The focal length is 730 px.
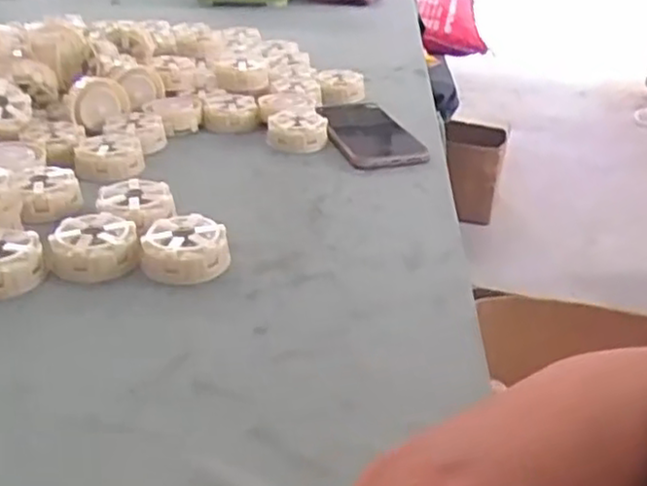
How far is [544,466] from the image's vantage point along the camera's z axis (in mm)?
215

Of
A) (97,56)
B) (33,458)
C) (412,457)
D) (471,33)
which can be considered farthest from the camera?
(471,33)

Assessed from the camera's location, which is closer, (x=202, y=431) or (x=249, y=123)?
(x=202, y=431)

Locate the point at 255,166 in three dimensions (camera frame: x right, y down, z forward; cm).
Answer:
(-6.4, -7.2, 68.3)

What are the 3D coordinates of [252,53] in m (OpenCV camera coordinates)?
(-0.093, -0.249, 0.961)

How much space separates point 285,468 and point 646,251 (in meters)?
1.755

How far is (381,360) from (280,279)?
0.380ft

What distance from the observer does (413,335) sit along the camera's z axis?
46.5cm

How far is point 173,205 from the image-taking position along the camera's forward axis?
1.873ft

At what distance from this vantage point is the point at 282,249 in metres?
0.554

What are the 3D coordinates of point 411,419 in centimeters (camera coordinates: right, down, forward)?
(4.6, 9.3, 38.6)

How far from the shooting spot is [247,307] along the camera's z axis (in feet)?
1.590

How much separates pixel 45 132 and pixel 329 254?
305mm

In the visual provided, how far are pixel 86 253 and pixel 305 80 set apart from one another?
1.369 feet

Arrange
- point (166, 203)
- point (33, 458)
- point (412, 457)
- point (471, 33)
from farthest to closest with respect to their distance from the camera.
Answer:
point (471, 33) → point (166, 203) → point (33, 458) → point (412, 457)

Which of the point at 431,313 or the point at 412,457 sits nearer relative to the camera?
the point at 412,457

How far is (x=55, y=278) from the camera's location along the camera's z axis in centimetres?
50.5

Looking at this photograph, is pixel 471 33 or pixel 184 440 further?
pixel 471 33

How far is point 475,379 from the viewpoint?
0.412 m

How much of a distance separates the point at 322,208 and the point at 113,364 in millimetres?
253

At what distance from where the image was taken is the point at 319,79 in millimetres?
847

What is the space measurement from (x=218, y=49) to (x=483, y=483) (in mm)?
818

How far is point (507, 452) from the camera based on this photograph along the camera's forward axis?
0.718 feet
